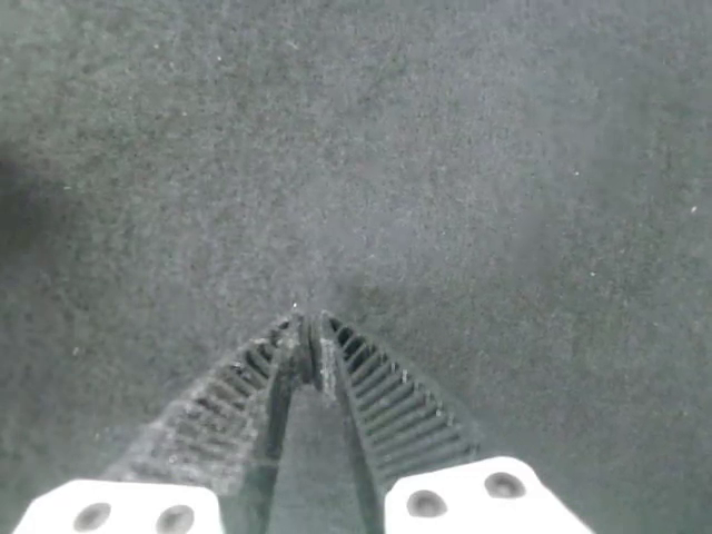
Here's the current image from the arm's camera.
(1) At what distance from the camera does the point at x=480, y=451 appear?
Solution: 0.087 m
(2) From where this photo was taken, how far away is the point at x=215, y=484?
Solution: 0.079 m
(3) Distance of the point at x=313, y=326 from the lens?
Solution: 0.137 m
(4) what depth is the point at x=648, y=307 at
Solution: 0.143 m
